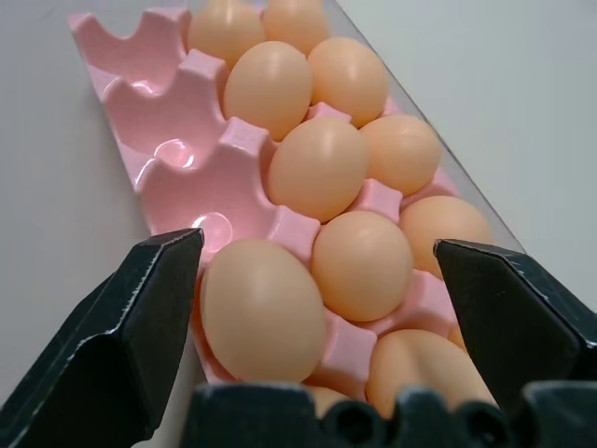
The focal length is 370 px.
Find the depth of the egg at (x=262, y=313). Answer "null" if you can't see it.
Answer: From the lens, the egg at (x=262, y=313) is about 10.6 centimeters away.
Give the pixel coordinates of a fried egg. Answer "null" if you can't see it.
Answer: null
